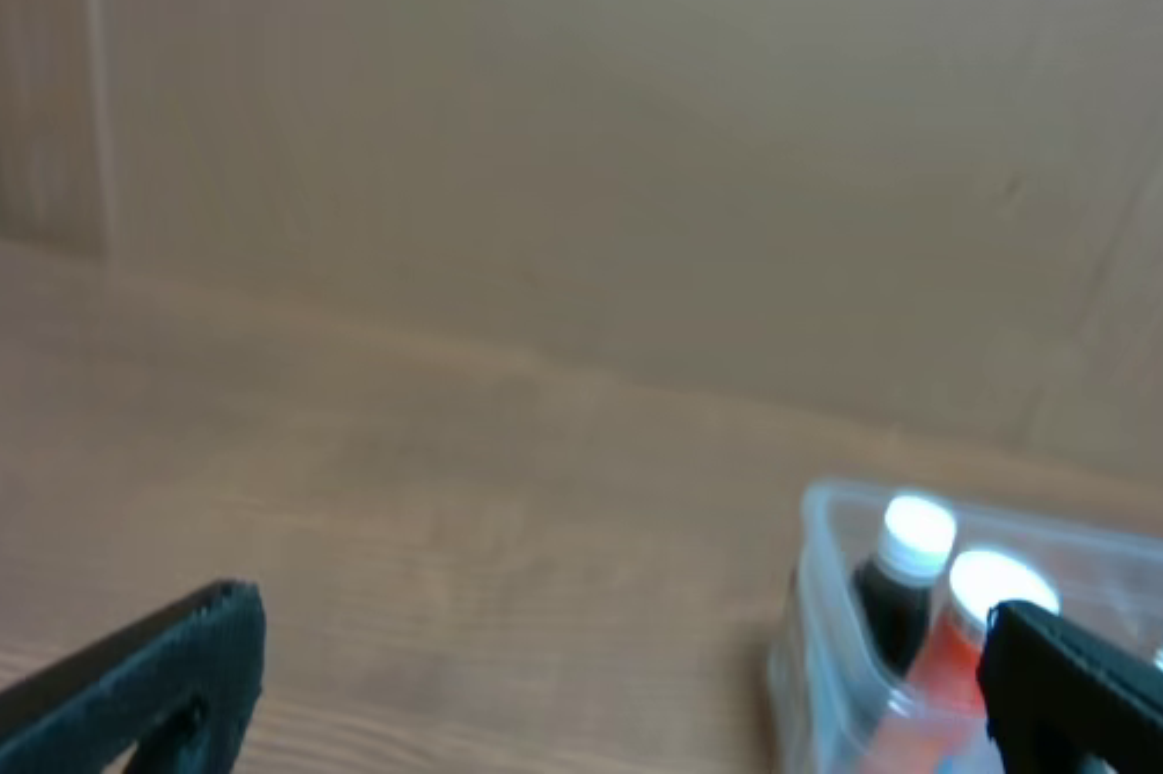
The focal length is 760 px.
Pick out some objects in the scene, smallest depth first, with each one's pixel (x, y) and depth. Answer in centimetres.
red bottle: [941, 677]; 24.8 cm
black bottle: [893, 587]; 31.5 cm

